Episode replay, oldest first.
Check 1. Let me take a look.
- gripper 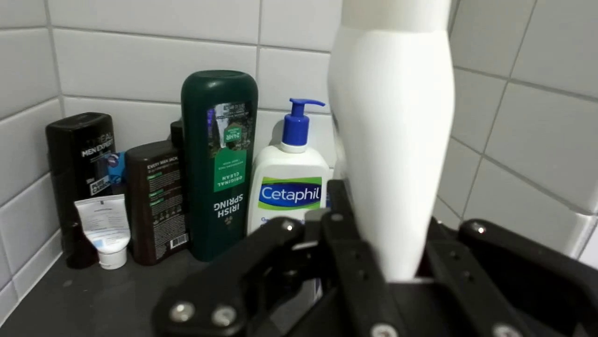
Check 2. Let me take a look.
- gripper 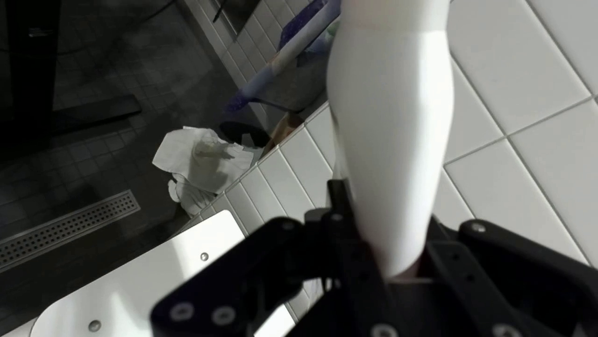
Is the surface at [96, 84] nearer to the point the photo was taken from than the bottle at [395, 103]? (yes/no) no
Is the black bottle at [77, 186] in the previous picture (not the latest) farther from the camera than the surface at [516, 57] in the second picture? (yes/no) yes
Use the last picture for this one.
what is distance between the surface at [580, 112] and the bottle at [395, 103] 29.9 cm
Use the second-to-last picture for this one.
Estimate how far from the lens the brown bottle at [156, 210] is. 39.0 cm
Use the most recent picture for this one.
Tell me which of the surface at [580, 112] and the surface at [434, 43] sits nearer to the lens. the surface at [434, 43]
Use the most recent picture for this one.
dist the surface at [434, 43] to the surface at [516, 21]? 27.9 cm
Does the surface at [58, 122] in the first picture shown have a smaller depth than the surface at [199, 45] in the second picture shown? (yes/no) yes
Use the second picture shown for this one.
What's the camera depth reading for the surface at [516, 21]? 30.9 cm
